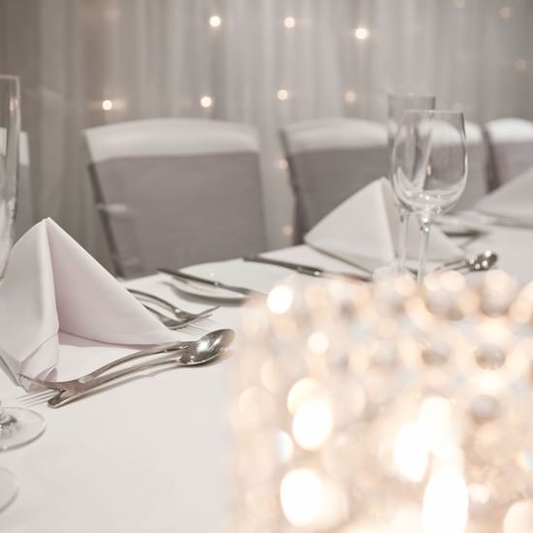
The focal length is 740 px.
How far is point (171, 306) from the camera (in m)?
0.95
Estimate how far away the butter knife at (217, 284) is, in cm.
104.9
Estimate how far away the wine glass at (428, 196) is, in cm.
100.7
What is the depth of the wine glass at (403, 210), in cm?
113.2
